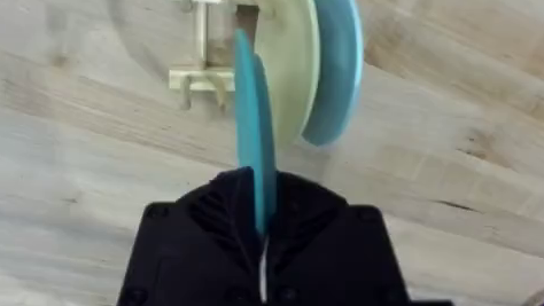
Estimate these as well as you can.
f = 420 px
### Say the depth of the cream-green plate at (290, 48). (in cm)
25.7 cm

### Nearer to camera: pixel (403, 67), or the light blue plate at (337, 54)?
The light blue plate at (337, 54)

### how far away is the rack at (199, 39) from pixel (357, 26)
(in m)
0.138 m

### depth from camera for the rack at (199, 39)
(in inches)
12.7 in

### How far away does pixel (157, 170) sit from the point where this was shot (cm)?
37.6 cm

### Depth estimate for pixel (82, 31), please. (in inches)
12.2 in

